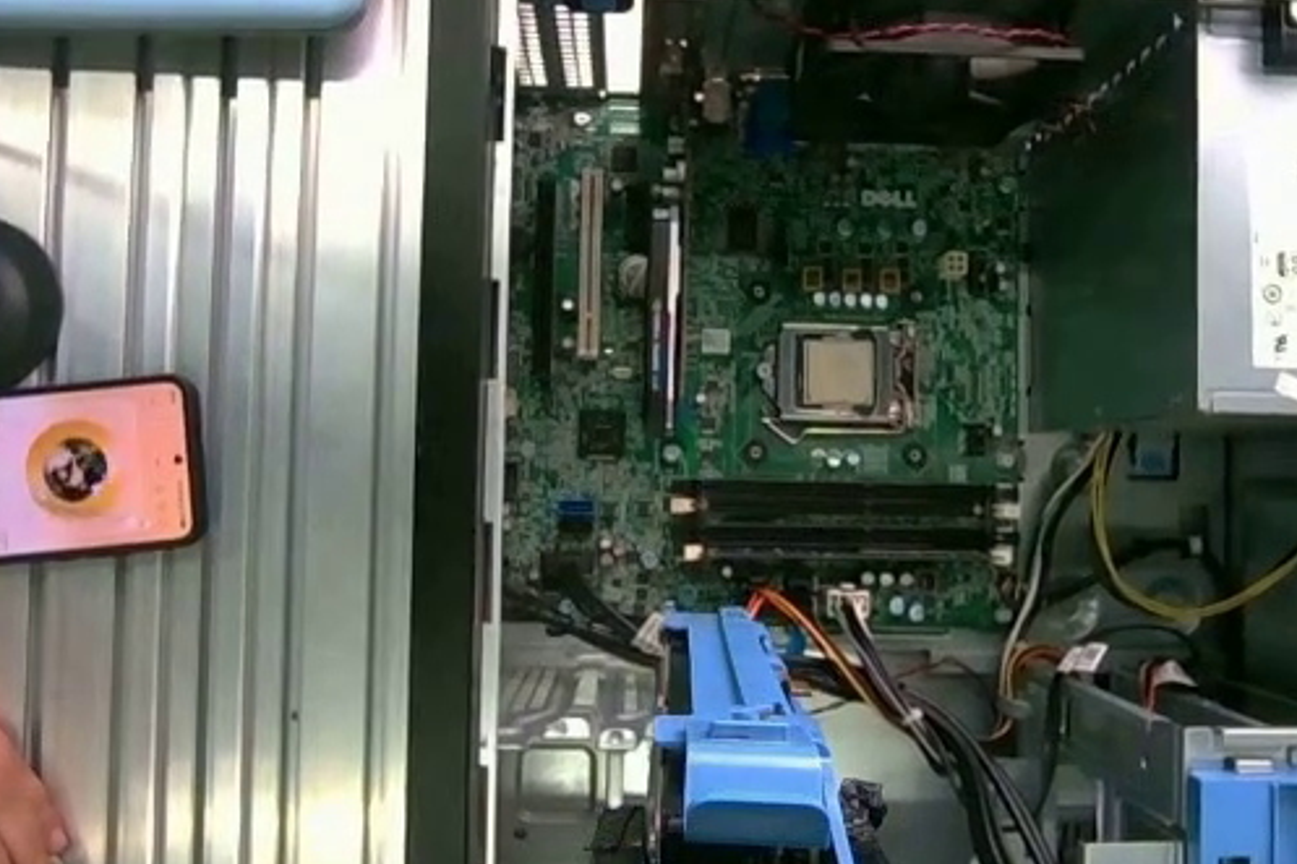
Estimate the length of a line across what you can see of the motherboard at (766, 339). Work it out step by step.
Physical size ≈ 20.2 cm
Endpoints: (753, 582), (777, 150)
Size in the image = √((777 - 753)² + (582 - 150)²) = 433 px
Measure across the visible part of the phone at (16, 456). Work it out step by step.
Physical size ≈ 7.6 cm
Endpoints: (10, 394), (28, 561)
Size in the image = √((28 - 10)² + (561 - 394)²) = 168 px
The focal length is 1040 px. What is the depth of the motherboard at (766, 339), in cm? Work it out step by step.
Distance = focal length · physical size / size in the image = 1040 · 20.2 / 433 = 48.5 cm
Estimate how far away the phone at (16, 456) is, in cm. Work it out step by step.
Distance = focal length · physical size / size in the image = 1040 · 7.6 / 168 = 47.0 cm
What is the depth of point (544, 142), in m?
0.480
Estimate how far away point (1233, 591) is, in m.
0.489
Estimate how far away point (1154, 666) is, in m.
0.433
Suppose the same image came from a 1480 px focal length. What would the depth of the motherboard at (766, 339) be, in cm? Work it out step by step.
Distance = focal length · physical size / size in the image = 1480 · 20.2 / 433 = 69.0 cm
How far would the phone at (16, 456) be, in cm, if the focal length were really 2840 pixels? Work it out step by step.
Distance = focal length · physical size / size in the image = 2840 · 7.6 / 168 = 128.5 cm
